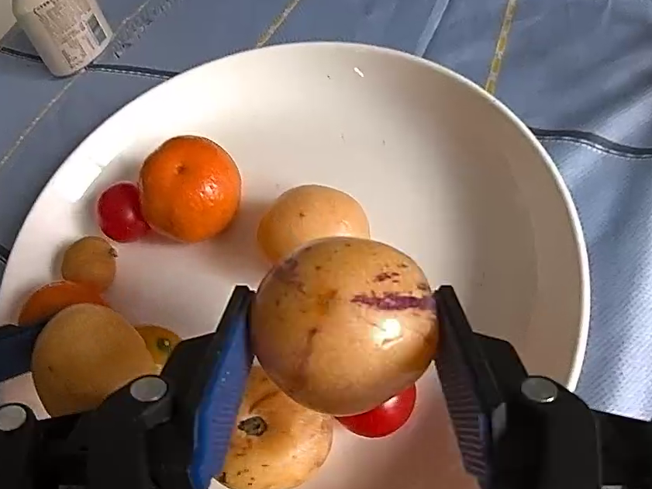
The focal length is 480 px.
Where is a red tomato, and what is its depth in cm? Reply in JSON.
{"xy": [389, 414], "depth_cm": 13.8}
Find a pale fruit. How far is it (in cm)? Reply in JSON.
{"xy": [342, 320], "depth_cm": 9.5}
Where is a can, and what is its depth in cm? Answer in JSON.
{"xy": [58, 12], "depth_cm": 29.9}
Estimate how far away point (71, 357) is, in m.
0.120
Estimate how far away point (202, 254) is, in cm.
21.4
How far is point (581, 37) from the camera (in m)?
0.269
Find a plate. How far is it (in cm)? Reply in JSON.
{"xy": [454, 183], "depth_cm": 20.9}
